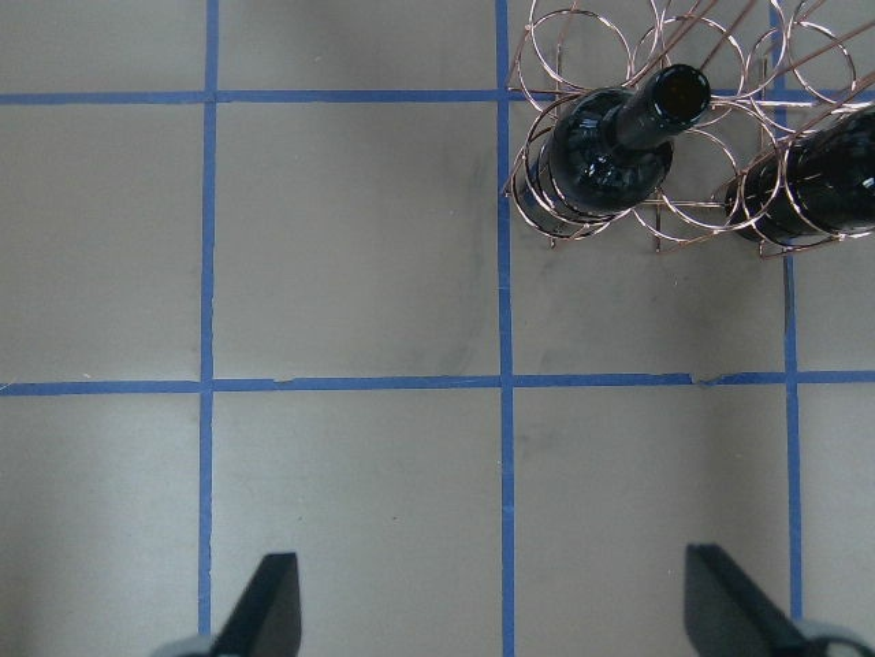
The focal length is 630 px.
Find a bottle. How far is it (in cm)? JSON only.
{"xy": [603, 160], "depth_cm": 34.6}
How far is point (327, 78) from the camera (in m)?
0.53
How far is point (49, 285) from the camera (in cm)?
51.4
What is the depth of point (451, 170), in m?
0.53
